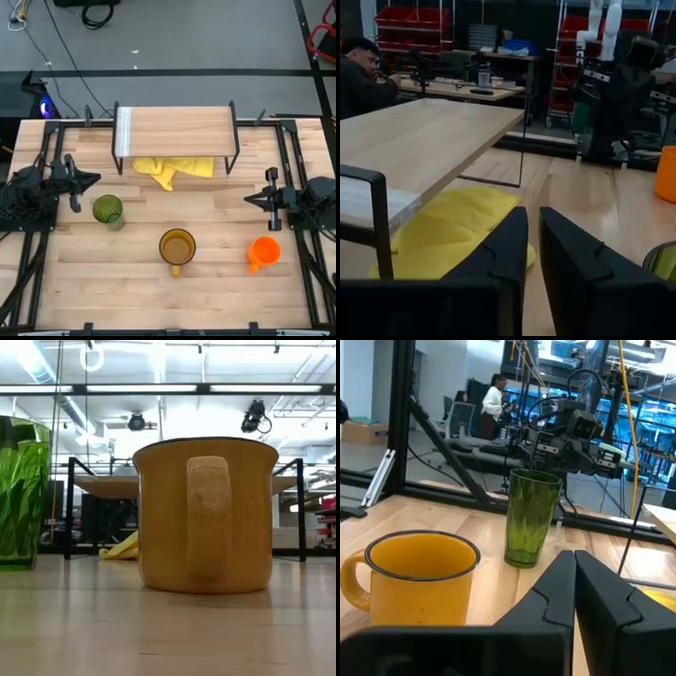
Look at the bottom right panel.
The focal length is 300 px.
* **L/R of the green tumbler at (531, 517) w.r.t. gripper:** left
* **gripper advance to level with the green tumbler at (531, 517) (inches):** 14.4
